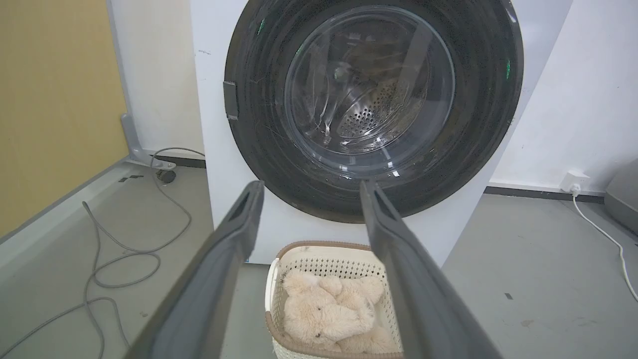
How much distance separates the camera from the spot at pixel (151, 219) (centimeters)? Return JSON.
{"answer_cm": 80.9}
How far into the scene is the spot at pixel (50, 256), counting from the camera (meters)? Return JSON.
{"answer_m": 0.637}
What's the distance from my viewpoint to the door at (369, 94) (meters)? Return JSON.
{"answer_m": 0.483}
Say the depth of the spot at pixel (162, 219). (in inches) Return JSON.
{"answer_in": 31.9}
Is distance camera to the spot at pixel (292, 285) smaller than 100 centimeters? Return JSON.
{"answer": true}
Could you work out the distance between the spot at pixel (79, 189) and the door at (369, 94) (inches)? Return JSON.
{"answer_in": 38.1}
